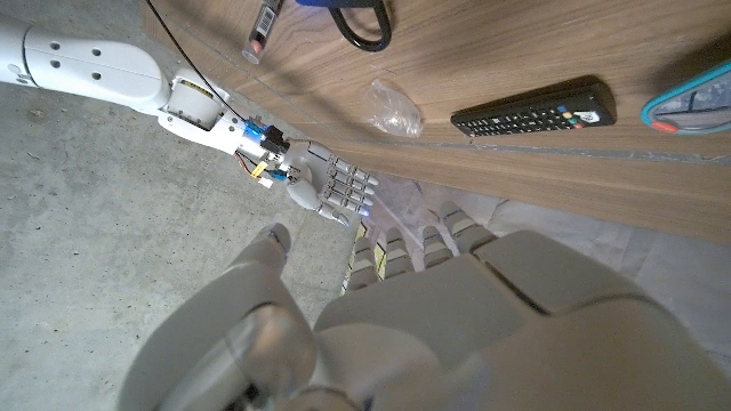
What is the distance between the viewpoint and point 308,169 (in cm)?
46.7

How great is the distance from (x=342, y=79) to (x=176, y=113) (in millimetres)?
242

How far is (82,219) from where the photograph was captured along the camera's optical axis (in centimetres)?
62.0

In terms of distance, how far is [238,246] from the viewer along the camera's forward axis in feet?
2.805

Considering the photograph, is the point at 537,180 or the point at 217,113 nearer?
the point at 217,113

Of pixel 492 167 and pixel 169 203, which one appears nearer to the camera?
pixel 492 167

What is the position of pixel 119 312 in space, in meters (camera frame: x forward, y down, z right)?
(0.703, 0.253, -0.666)

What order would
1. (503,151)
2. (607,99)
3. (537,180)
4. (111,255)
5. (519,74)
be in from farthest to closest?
1. (111,255)
2. (537,180)
3. (503,151)
4. (519,74)
5. (607,99)

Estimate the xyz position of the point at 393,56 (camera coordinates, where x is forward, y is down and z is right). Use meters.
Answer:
(0.301, -0.170, 0.040)

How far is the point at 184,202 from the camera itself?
0.740 metres

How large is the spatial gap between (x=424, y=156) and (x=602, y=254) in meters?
0.369

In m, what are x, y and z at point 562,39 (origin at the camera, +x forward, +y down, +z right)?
(0.197, -0.123, 0.157)

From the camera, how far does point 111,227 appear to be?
0.656m

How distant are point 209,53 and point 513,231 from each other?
0.766 metres

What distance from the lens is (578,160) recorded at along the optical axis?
13.31 inches

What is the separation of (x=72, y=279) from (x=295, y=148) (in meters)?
0.679

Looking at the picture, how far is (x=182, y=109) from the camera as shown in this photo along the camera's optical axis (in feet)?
1.157

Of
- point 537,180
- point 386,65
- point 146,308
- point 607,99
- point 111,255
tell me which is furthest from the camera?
point 146,308

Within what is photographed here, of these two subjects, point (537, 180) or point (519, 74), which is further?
point (537, 180)

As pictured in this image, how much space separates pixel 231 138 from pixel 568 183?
53.5 centimetres

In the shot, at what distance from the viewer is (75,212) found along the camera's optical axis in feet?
2.003

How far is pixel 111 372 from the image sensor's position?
28.39 inches

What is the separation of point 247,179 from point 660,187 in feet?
2.971
